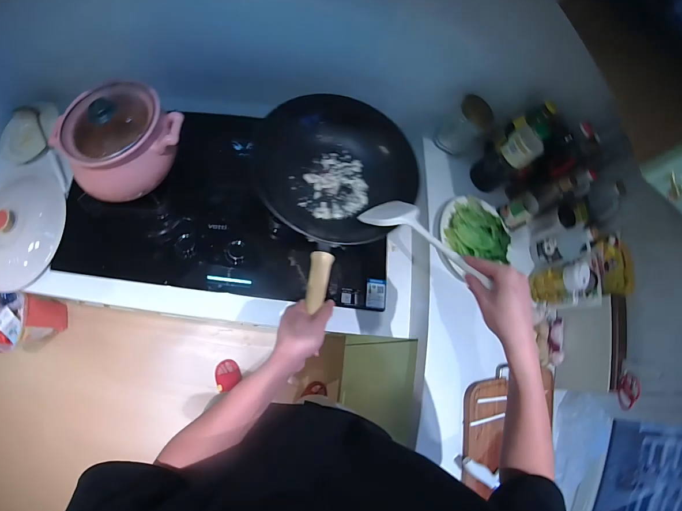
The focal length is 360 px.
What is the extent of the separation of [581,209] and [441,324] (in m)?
0.539

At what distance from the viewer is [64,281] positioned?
0.611 metres

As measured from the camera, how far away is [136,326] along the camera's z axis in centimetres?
120.8

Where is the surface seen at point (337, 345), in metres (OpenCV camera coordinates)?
(-0.010, 0.368, 1.433)

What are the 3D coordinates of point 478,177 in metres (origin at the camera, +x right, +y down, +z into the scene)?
(0.350, -0.197, 0.835)

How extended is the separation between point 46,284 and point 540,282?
46.82 inches

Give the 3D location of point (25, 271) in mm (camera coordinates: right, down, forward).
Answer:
(-693, 17, 564)

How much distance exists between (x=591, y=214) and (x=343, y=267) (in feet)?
2.293

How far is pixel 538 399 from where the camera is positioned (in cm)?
37.7

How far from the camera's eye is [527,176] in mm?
818

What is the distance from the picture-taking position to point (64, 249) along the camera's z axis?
610mm

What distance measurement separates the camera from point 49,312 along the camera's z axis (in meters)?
1.017

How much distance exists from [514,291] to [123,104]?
644mm

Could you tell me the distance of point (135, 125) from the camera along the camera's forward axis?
496 millimetres

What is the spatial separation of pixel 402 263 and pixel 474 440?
0.430 metres

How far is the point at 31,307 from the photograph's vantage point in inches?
35.43

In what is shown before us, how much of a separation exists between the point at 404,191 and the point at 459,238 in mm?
170

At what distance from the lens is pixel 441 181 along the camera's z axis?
824 millimetres
